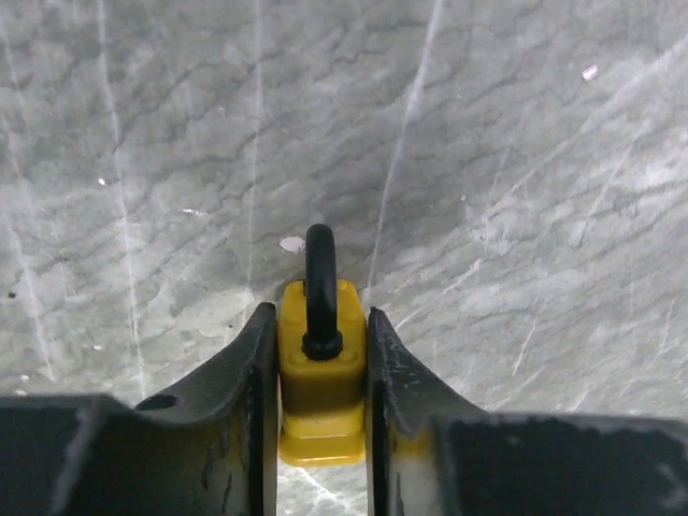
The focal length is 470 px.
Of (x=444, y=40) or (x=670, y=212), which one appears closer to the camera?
(x=444, y=40)

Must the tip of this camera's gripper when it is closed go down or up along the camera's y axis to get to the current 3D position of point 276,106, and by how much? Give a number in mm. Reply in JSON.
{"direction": "up", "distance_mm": 57}

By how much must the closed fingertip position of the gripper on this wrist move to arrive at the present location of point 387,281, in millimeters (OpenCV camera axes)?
(19, -10, 12)

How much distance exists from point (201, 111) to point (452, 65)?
2.55 inches

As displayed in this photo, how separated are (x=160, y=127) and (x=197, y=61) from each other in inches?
0.75

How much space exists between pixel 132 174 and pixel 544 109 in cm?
11.5

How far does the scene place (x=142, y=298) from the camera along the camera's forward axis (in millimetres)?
147

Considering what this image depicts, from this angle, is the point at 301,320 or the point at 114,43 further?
the point at 301,320

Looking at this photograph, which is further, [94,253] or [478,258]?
[478,258]

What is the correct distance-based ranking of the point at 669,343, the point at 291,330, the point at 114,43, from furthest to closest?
the point at 669,343 → the point at 291,330 → the point at 114,43

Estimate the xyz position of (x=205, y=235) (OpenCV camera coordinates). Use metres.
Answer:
(-0.041, -0.006, 0.137)

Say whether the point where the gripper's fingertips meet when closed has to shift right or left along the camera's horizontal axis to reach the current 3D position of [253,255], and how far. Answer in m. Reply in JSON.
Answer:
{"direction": "left", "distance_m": 0.024}

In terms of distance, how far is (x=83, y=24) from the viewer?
0.100 meters

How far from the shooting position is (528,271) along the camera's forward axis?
170 mm

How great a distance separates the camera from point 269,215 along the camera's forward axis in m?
0.137

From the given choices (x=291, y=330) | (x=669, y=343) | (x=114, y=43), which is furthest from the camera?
(x=669, y=343)

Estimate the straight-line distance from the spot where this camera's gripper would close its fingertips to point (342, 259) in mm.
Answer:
18

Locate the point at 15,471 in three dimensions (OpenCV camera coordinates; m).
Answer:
(-0.022, 0.015, 0.032)

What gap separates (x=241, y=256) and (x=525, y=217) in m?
0.094

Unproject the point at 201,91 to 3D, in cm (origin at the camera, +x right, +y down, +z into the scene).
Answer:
(-3.5, -4.0, 11.3)

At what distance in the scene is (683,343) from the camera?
0.720 feet

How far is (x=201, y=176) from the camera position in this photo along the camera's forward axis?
0.126 metres

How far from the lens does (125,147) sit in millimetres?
118

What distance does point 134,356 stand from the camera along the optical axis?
0.532 ft

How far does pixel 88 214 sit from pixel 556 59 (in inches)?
5.25

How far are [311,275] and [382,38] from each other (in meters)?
0.061

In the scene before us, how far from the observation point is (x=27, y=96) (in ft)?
0.350
